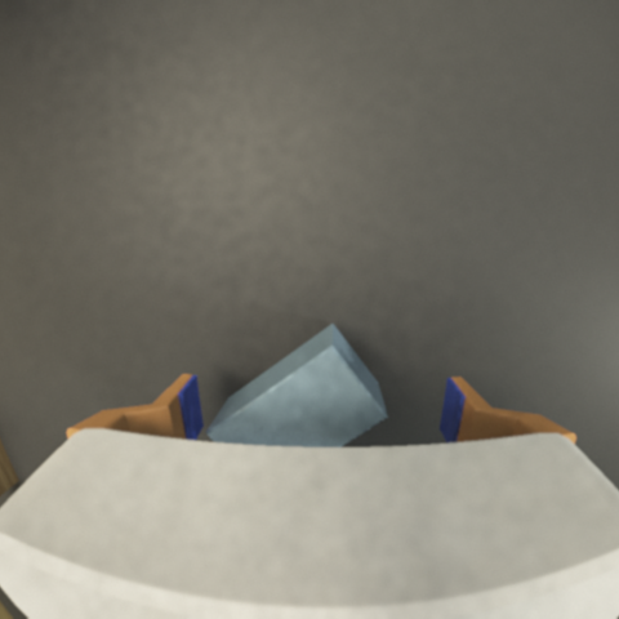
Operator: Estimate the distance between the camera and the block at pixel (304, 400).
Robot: 110 mm.
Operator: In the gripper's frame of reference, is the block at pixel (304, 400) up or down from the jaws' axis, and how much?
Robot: Up: 9 mm.
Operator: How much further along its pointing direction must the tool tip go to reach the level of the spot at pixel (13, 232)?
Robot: 26 mm.
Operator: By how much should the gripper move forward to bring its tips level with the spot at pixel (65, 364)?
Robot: 22 mm.
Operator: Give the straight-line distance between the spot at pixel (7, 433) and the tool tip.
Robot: 203 mm.
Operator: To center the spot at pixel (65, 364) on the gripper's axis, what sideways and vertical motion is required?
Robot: Left: 125 mm / up: 2 mm.
